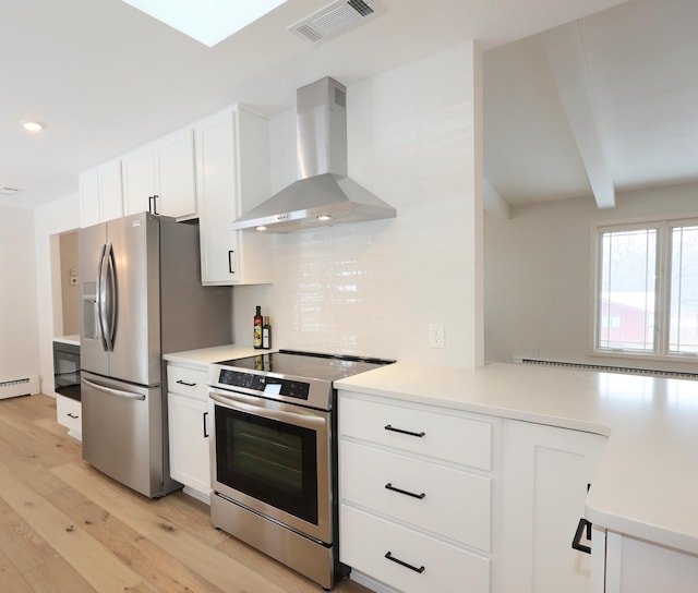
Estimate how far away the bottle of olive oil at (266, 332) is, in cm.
281.6
